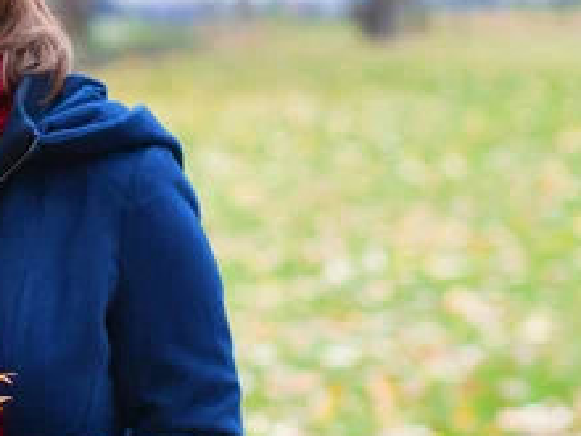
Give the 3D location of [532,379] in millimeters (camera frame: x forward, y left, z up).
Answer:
(6650, -1121, -746)

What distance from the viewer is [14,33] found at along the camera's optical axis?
75.5 inches

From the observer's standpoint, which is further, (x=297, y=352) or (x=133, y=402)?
(x=297, y=352)

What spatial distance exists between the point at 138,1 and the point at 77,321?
56804mm

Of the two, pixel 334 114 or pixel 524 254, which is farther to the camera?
pixel 334 114

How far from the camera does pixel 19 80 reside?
1.89 metres

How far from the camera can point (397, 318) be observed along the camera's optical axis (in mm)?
7808

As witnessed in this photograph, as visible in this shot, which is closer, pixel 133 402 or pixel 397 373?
pixel 133 402

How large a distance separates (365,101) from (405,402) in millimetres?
11976

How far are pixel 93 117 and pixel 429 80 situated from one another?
63.6 ft

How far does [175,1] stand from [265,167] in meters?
45.4

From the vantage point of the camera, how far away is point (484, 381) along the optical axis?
6.63 meters

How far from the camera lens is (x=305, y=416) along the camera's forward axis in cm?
617

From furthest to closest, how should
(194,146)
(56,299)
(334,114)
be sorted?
(334,114)
(194,146)
(56,299)

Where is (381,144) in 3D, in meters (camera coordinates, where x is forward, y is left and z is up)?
(14.17, -0.92, 0.76)

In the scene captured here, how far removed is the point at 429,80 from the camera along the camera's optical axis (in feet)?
68.9

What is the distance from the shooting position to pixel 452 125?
50.8ft

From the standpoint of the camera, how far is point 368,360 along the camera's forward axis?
701 cm

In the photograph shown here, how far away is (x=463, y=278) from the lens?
28.4 feet

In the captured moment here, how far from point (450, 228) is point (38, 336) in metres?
8.43

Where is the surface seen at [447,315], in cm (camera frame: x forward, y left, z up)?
(783, -87, -54)

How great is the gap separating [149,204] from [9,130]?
0.70 ft

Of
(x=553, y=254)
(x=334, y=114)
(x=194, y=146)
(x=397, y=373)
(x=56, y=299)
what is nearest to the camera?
(x=56, y=299)
